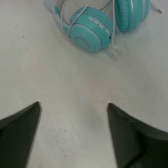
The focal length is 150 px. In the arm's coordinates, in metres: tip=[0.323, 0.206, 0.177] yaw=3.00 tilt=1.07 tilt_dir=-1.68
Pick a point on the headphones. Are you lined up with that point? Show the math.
Headphones: at (91, 32)
Spot straight below the gripper: (82, 112)
Error right in the picture ≈ 0.019 m
Error up in the picture ≈ 0.136 m
Picture right, in the arm's axes = (cos(yaw), sin(yaw)) = (cos(3.00), sin(3.00)) = (-0.990, 0.141)
Picture up, in the arm's axes = (-sin(yaw), cos(yaw)) = (-0.141, -0.990)
Move = error right × picture right + error up × picture up = 0.019 × (-0.990, 0.141) + 0.136 × (-0.141, -0.990) = (-0.038, -0.132) m
Target = tip + move = (0.323, 0.206) + (-0.038, -0.132) = (0.285, 0.074) m
Length of the move = √((-0.038)² + (-0.132)²) = 0.137 m
Lined up (within 0.02 m)? 0.137 ≥ 0.02, so no
